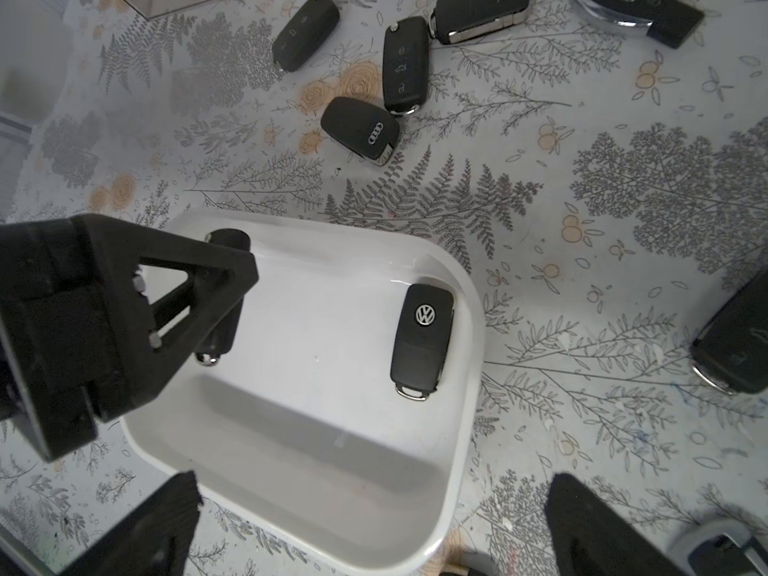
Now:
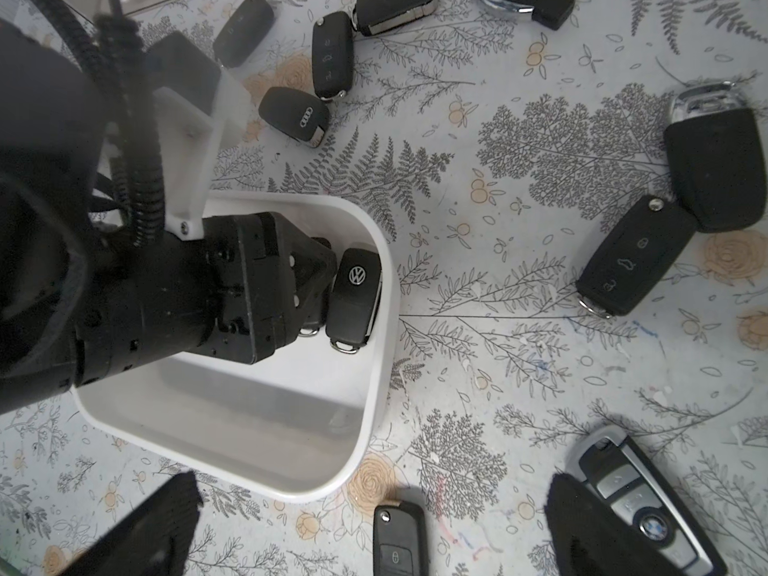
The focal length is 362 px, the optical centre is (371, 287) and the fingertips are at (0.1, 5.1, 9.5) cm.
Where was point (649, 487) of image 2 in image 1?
out of view
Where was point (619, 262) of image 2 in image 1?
[753, 332]
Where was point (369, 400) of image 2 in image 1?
[456, 466]
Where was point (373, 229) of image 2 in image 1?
[451, 267]
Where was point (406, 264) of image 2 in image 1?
[481, 303]
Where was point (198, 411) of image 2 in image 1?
[244, 441]
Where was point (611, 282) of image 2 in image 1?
[741, 355]
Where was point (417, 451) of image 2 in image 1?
[487, 514]
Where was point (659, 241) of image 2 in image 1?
out of view
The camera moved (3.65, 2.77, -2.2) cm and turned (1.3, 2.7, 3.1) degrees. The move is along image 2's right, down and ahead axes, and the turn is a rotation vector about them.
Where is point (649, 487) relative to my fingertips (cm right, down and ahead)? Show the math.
Same point in image 1: out of view, so can't triangulate
Depth by eye ≈ 18.6 cm
Right of the camera ≈ 14.3 cm
Down from the camera ≈ 9.6 cm
Offset = (right, down, depth) - fingertips = (14.3, 9.6, 18.6) - (0.1, 5.1, 9.5) = (14.2, 4.5, 9.1) cm
Between the fingers? no
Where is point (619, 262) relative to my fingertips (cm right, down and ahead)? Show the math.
Same point in image 1: (753, 332)
Lens distortion: small
With the camera's turn undone = (753, 332) rotated by (-1.3, -2.7, -3.1) degrees = (721, 319)
Disparity in x = 721 - 619 = 102 px
Pixels from centre = 721 - 371 = 350 px
Depth = (focal length · move right - pixels from centre · move ahead) / disparity = (362 · 3.65 - 350 · (-2.2)) / 102 = (1321.3 - (-770)) / 102 = 2091.3 / 102 = 20.5 cm
Right of the camera = (x - centre x) · depth / focal length = (619 - 371) · 20.5 / 362 = 14.0 cm
Down from the camera = (y - centre y) · depth / focal length = (262 - 287) · 20.5 / 362 = -1.4 cm
Offset = (right, down, depth) - fingertips = (14.0, -1.4, 20.5) - (0.1, 5.1, 9.5) = (13.9, -6.5, 11.0) cm
Between the fingers? no
